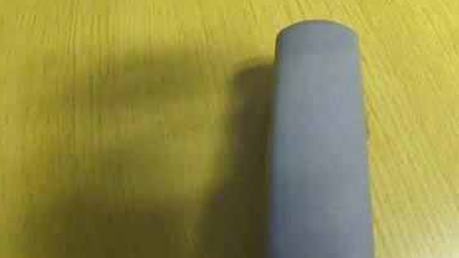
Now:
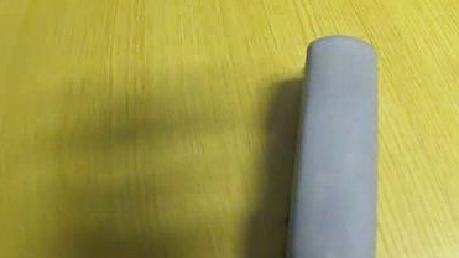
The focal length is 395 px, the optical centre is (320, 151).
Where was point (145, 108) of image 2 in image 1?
[114, 93]
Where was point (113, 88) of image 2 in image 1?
[80, 73]
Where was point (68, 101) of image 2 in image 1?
[35, 90]
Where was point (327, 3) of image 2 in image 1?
out of view
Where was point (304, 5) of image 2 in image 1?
out of view
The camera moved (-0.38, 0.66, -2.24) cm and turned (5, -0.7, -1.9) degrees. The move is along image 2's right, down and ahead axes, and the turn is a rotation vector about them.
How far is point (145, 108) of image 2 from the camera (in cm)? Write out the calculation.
Match in image 1: (114, 93)
Lens distortion: too large to triangulate
Estimated depth ≈ 21.3 cm
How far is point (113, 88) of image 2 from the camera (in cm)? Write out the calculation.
Match in image 1: (80, 73)
Lens distortion: too large to triangulate
Estimated depth ≈ 21.8 cm
